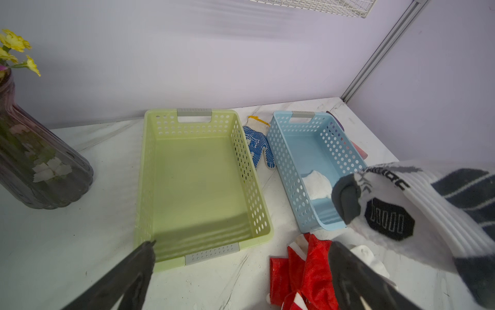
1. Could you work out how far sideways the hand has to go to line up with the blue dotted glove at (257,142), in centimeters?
right: 4.1 cm
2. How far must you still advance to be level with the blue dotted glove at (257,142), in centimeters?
around 40.0 cm
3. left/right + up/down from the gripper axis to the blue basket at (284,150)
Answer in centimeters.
right: 10.0 cm / down: 10.2 cm
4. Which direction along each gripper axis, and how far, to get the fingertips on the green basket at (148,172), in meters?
left: 0.180 m / down: 0.093 m / forward: 0.217 m
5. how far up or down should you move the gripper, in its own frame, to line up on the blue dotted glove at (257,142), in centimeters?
down: 11.6 cm
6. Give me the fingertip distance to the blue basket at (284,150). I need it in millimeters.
around 351 mm
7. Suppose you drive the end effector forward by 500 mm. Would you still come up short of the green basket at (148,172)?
no
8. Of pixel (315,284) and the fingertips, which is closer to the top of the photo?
the fingertips
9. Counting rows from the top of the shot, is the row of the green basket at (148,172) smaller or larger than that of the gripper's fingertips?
smaller
